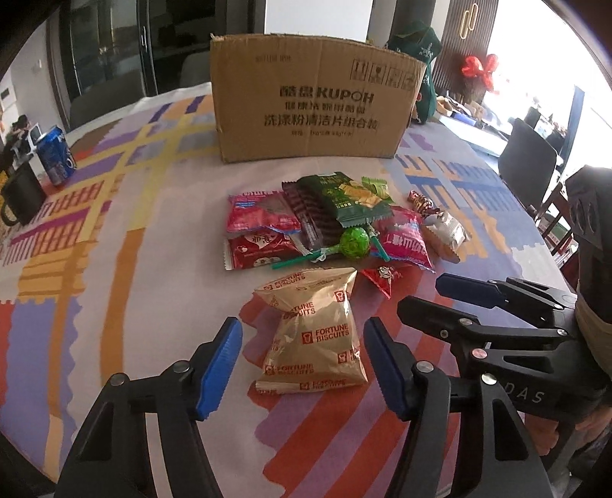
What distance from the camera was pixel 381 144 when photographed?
0.874 ft

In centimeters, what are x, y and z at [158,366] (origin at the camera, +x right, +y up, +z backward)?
(-10.0, -7.4, -12.9)

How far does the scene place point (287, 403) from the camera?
5.01 inches

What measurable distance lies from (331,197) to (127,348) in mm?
202

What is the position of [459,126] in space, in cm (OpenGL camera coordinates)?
(162.7, 139.2, -175.0)

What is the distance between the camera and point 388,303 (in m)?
0.17

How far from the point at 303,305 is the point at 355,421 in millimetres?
85

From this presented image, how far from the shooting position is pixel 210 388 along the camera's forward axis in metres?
0.07

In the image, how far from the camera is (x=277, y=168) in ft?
0.83

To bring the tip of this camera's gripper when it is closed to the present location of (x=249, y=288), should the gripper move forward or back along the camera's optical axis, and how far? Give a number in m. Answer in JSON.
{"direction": "forward", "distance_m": 0.040}

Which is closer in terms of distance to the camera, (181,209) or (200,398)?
(200,398)

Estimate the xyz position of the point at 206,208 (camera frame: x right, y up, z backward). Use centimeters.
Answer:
(-9.5, 5.1, -21.3)

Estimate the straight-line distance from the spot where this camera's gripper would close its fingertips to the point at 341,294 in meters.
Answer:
0.03

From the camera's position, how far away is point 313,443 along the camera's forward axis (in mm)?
113

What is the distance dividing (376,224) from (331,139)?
0.447 feet

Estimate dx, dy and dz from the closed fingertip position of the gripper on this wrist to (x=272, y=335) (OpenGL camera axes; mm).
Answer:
(-20, -16, -22)

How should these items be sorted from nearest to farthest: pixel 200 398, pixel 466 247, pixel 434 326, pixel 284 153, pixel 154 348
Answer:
pixel 200 398 < pixel 434 326 < pixel 154 348 < pixel 466 247 < pixel 284 153

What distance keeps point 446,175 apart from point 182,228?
362 mm

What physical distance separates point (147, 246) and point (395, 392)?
0.22m

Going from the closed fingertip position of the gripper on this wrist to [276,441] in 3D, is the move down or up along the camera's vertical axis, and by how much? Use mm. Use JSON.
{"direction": "down", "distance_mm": 76}

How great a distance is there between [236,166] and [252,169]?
0.02 metres

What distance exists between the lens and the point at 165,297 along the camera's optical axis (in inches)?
6.25

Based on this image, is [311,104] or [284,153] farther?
[284,153]

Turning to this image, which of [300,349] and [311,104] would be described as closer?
[300,349]

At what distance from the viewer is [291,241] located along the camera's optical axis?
178mm

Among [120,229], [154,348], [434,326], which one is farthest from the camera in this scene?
[120,229]

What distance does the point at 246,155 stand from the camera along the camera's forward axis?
0.818 feet
